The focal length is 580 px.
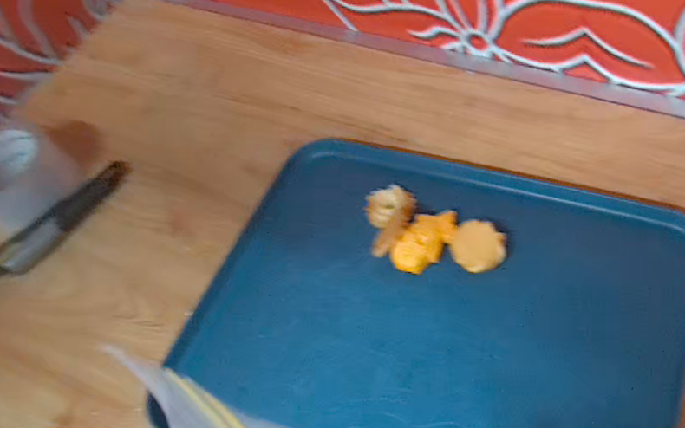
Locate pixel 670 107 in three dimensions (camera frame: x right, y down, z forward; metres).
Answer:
(0.289, -0.093, 0.476)

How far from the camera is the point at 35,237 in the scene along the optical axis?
2.087 ft

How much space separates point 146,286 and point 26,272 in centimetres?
12.9

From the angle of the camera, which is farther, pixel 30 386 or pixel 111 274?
pixel 111 274

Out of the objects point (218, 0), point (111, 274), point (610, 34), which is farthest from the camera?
point (218, 0)

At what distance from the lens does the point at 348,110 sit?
0.616m

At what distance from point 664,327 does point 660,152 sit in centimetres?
15.9

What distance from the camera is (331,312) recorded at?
1.580 feet

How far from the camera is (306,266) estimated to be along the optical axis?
51.8 cm

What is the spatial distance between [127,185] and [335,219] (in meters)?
0.232

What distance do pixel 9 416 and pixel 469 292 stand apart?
0.379 m

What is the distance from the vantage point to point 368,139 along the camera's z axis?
0.584 m

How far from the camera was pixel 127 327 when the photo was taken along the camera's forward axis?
1.825 ft

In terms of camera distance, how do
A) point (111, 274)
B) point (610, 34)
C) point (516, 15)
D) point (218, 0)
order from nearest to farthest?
point (610, 34) → point (516, 15) → point (111, 274) → point (218, 0)

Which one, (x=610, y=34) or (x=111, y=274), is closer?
(x=610, y=34)

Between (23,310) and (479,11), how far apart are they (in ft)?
1.587

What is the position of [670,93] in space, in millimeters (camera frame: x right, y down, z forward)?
(300, -109, 495)

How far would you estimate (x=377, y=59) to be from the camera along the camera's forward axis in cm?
64.4

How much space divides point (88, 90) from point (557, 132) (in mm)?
530

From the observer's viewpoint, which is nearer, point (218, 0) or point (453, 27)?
point (453, 27)

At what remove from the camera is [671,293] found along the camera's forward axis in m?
0.377

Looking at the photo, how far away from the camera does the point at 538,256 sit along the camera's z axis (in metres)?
0.438

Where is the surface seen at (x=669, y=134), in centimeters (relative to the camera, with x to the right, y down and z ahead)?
(28.0, -6.8, 46.1)
